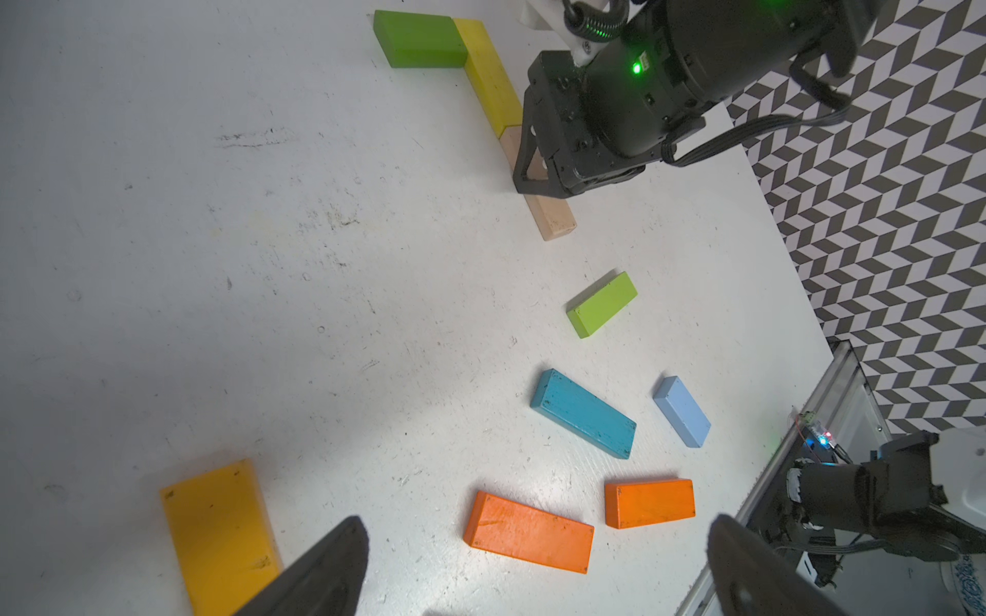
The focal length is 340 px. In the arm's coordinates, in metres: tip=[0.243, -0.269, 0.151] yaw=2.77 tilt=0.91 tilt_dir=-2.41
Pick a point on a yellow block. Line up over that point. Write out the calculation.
Yellow block: at (213, 505)
Spot straight below the gripper: (410, 482)
Offset right in the image ~ -0.088 m
Offset up in the image ~ -0.004 m
Image right, in the arm's axes = (cos(yaw), sin(yaw)) = (cos(2.77), sin(2.77)) = (-0.932, 0.363)
Image up, in the arm's axes = (-sin(yaw), cos(yaw)) = (-0.363, -0.932)
Move = offset right * image right + offset up * image up = -0.088 * (-0.932, 0.363) + (-0.004) * (-0.363, -0.932) = (0.083, -0.028) m
Goal = tip + move = (0.243, -0.269) + (0.083, -0.028) = (0.326, -0.297) m
Length of the move = sqrt(0.083**2 + (-0.028)**2) = 0.088 m
Lined up before moving (within 0.02 m)? 0.088 >= 0.02, so no
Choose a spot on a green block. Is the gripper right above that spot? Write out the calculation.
Green block: at (419, 39)
Spot straight below the gripper: (410, 482)
Offset right in the image ~ -0.026 m, after correcting for the viewing angle (in raw pixels, the point is right of the landing spot)
Offset up in the image ~ 0.288 m
Image right, in the arm's axes = (cos(yaw), sin(yaw)) = (cos(2.77), sin(2.77)) = (-0.932, 0.363)
Image up, in the arm's axes = (-sin(yaw), cos(yaw)) = (-0.363, -0.932)
Move = offset right * image right + offset up * image up = -0.026 * (-0.932, 0.363) + 0.288 * (-0.363, -0.932) = (-0.080, -0.278) m
Goal = tip + move = (0.243, -0.269) + (-0.080, -0.278) = (0.163, -0.547) m
Length of the move = sqrt((-0.080)**2 + (-0.278)**2) = 0.289 m
Lined up (within 0.02 m)? 0.289 >= 0.02, so no
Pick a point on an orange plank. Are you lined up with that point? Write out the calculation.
Orange plank: at (511, 529)
Spot straight below the gripper: (410, 482)
Offset right in the image ~ 0.063 m
Offset up in the image ~ -0.027 m
Image right, in the arm's axes = (cos(yaw), sin(yaw)) = (cos(2.77), sin(2.77)) = (-0.932, 0.363)
Image up, in the arm's axes = (-sin(yaw), cos(yaw)) = (-0.363, -0.932)
Move = offset right * image right + offset up * image up = 0.063 * (-0.932, 0.363) + (-0.027) * (-0.363, -0.932) = (-0.049, 0.048) m
Goal = tip + move = (0.243, -0.269) + (-0.049, 0.048) = (0.194, -0.221) m
Length of the move = sqrt((-0.049)**2 + 0.048**2) = 0.069 m
Lined up (within 0.02 m)? 0.069 >= 0.02, so no
